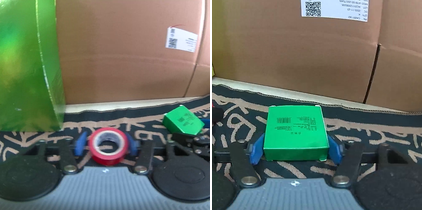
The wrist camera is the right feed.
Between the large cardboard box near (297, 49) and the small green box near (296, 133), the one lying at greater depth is the large cardboard box.
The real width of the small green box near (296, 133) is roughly 5 centimetres.
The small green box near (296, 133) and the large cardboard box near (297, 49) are 12 centimetres apart.
